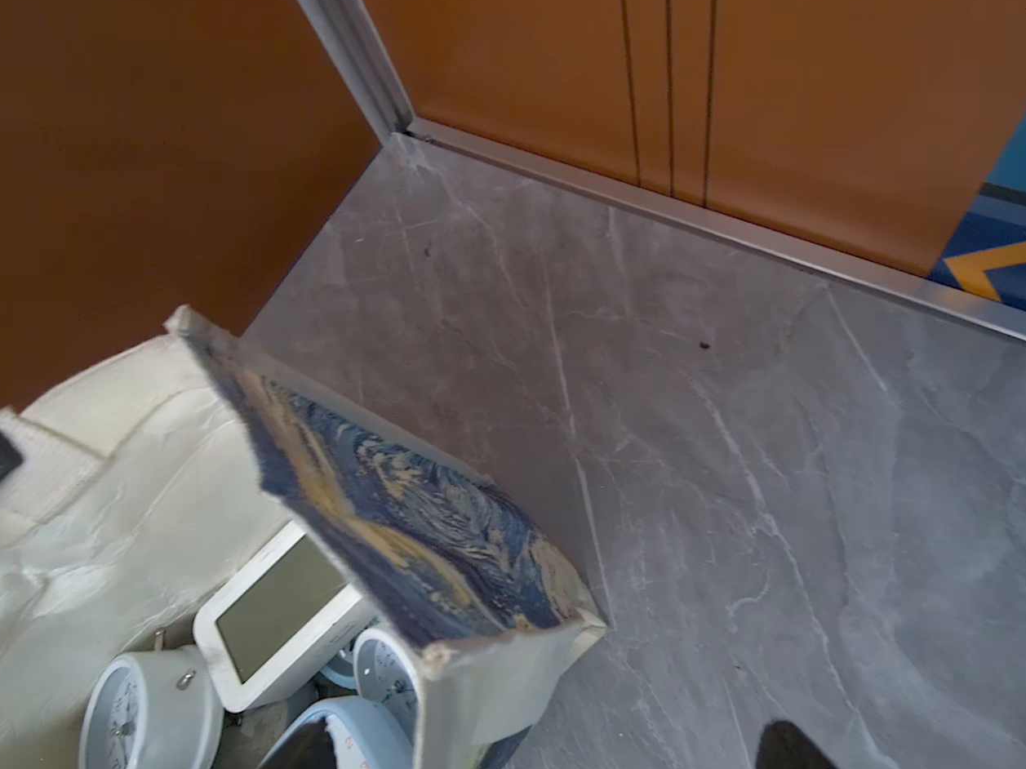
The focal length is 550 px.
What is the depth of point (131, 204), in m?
0.515
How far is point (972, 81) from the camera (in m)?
0.336
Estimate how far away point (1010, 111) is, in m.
0.337
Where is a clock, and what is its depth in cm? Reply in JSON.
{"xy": [156, 714], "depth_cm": 31.4}
